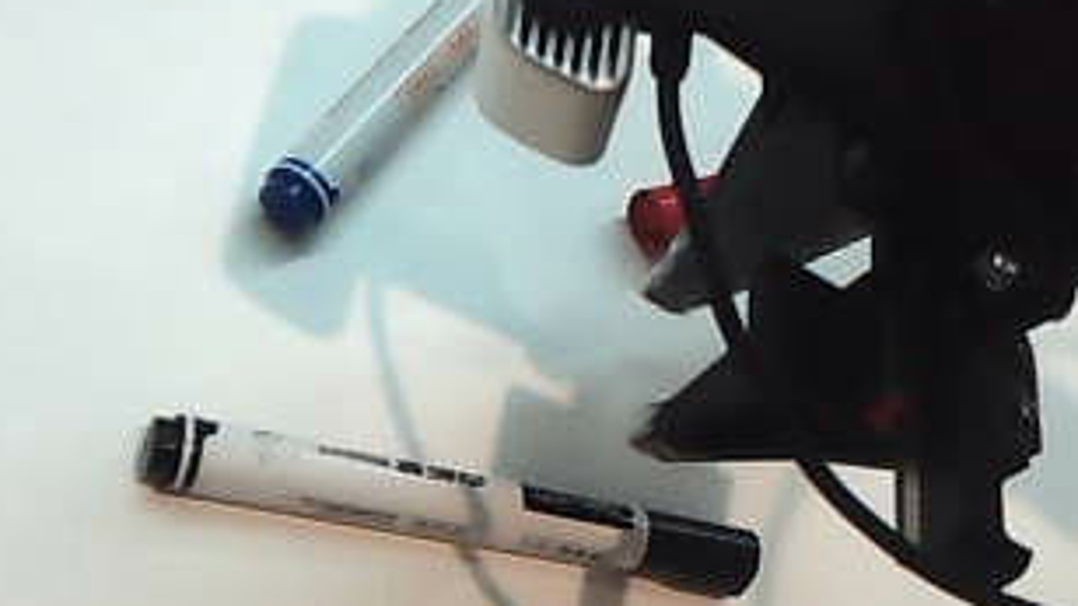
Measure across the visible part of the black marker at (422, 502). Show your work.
Physical size ≈ 14.4 cm
Opposite edges: (146, 447), (754, 568)
Size in pixels = √((754 - 146)² + (568 - 447)²) = 620 px
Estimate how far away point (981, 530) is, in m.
0.26
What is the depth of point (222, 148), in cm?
36.0
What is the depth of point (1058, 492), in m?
0.46
